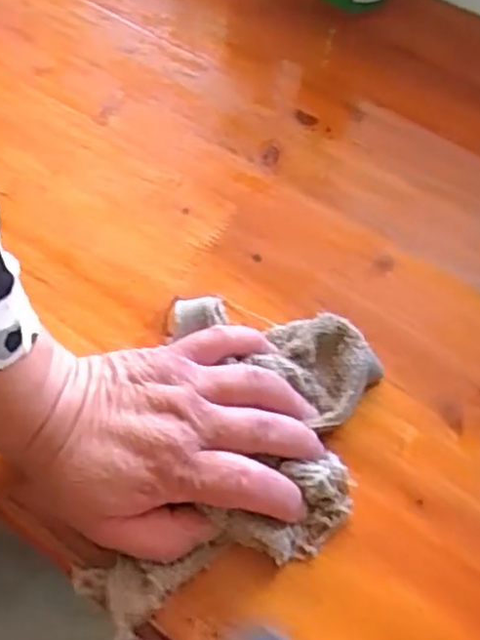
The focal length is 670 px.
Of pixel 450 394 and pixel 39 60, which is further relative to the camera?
pixel 39 60

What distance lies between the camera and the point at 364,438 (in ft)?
1.251

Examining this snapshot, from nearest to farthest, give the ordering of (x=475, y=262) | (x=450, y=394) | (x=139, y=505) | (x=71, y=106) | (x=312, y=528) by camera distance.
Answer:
(x=139, y=505)
(x=312, y=528)
(x=450, y=394)
(x=475, y=262)
(x=71, y=106)

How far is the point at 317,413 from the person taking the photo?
378 mm

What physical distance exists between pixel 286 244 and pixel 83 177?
0.490 ft

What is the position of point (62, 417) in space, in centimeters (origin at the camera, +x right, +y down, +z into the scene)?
(-8.5, 4.5, 32.8)

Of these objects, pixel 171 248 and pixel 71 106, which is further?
pixel 71 106

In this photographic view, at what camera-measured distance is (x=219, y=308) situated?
38.0cm

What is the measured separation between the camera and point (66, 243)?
428 millimetres

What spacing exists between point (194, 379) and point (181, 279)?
99 millimetres

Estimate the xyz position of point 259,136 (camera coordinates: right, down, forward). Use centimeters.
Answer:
(1.4, -13.7, 48.5)

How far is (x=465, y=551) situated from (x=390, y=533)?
0.126ft

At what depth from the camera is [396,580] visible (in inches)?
13.89

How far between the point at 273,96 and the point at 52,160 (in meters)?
0.178

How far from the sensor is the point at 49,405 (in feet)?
1.070

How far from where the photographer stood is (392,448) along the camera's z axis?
1.254 feet

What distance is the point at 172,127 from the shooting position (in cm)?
48.9

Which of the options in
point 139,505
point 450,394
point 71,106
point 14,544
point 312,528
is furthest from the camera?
point 14,544

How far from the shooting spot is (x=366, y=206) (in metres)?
0.465

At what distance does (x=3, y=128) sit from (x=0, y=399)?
24.9 cm

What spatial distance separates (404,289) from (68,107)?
27.9 centimetres

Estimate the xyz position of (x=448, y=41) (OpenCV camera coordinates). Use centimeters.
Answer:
(17.5, -23.4, 54.0)

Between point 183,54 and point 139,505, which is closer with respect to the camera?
point 139,505
